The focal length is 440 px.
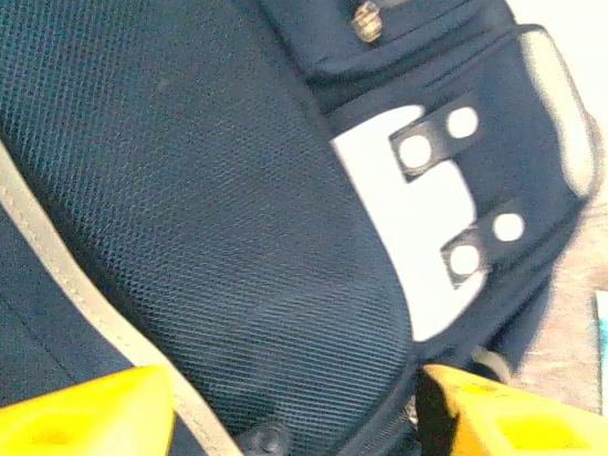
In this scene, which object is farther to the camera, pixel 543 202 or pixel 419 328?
pixel 543 202

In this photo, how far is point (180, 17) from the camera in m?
0.154

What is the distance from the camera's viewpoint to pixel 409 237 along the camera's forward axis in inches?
8.07

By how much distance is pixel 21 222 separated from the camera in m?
0.126

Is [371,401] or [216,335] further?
[371,401]

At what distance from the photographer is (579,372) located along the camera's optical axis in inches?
16.46

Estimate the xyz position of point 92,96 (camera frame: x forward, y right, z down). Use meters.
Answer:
(0.140, -0.070, -0.043)

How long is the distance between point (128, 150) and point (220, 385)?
0.089 metres

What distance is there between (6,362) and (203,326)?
6.2 centimetres

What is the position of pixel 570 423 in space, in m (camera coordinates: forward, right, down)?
(0.067, 0.041, 0.030)

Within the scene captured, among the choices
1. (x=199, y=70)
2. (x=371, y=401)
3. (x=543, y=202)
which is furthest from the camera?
(x=543, y=202)

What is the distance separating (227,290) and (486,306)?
14.7 cm

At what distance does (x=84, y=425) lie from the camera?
69 mm

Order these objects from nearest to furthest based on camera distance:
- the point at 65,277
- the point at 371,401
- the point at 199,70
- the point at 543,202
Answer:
the point at 65,277
the point at 199,70
the point at 371,401
the point at 543,202

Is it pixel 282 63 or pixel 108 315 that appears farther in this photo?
pixel 282 63

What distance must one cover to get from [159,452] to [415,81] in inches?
7.70

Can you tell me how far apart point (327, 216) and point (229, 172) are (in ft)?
0.144

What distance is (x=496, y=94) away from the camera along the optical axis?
247mm

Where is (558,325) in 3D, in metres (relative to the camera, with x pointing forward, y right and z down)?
(0.414, 0.239, 0.091)

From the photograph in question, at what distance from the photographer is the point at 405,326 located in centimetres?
19.1

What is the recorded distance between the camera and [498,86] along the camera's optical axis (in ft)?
0.813

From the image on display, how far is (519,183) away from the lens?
0.253 meters

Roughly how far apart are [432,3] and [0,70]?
0.206 meters
